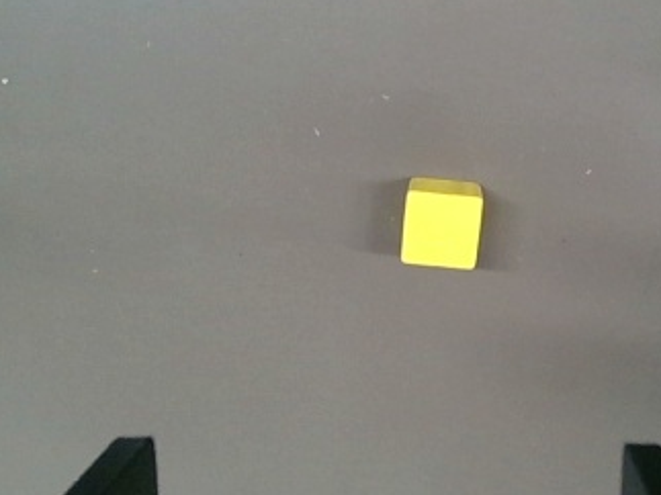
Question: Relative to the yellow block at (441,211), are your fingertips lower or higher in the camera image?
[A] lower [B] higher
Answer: [A]

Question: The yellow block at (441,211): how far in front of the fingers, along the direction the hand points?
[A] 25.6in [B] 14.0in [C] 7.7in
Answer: [B]

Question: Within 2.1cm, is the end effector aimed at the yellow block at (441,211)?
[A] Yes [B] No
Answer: [A]

